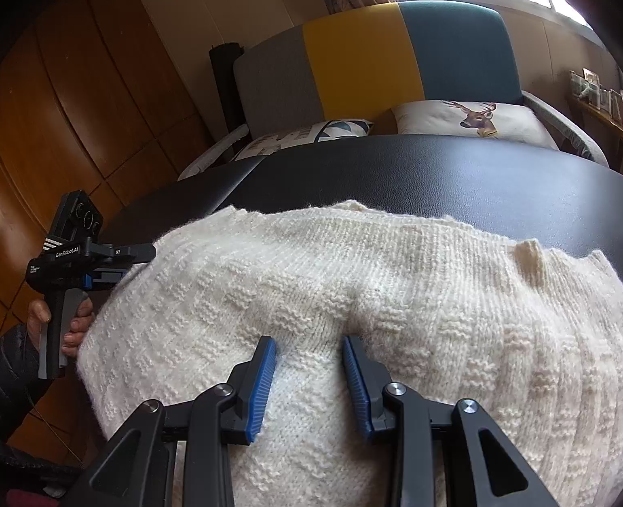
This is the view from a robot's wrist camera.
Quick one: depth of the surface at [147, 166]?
107.4 centimeters, roughly.

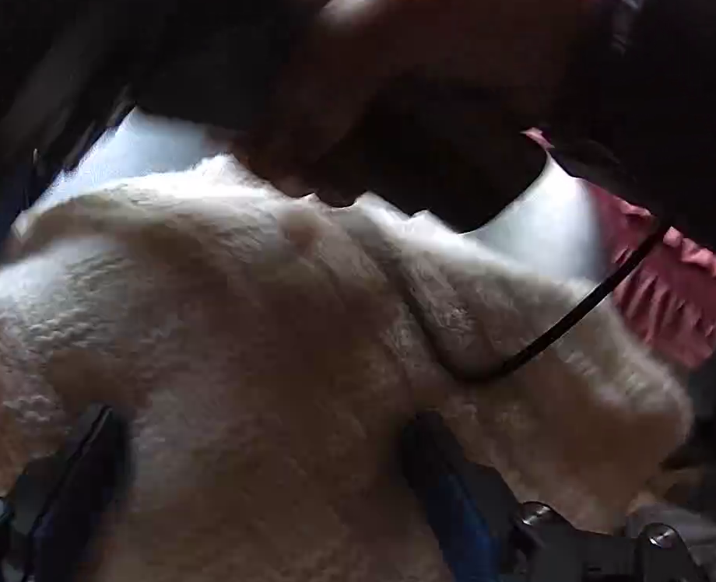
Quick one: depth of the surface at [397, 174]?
12.7 centimeters, roughly.

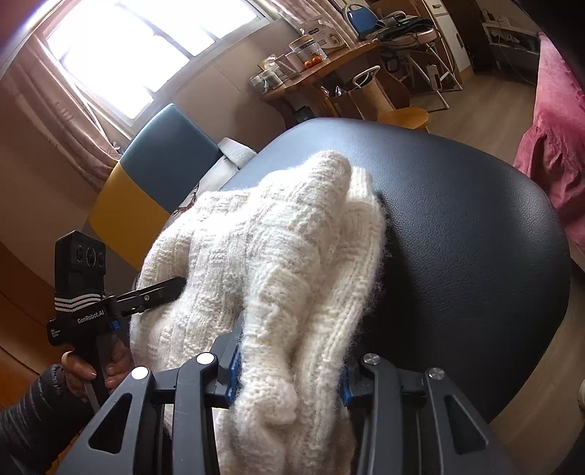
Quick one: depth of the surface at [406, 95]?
82.1 centimeters, roughly.

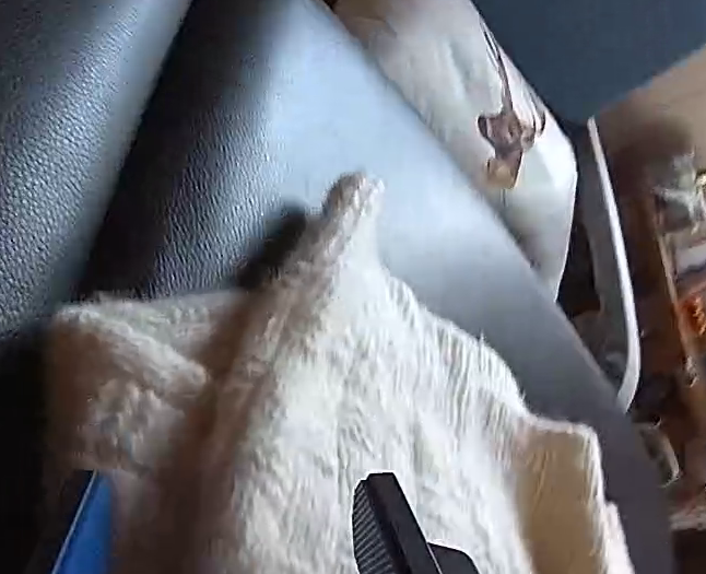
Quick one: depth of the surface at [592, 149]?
102.2 centimeters, roughly.

